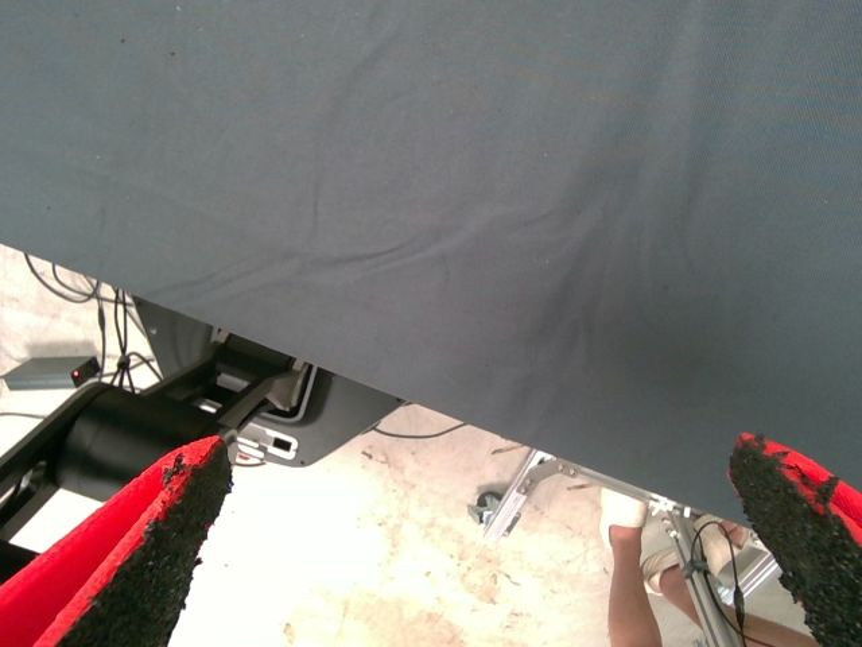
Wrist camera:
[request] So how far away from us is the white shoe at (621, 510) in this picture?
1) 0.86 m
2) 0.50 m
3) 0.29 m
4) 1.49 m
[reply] 4)
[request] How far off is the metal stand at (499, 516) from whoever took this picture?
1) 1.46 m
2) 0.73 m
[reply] 1)
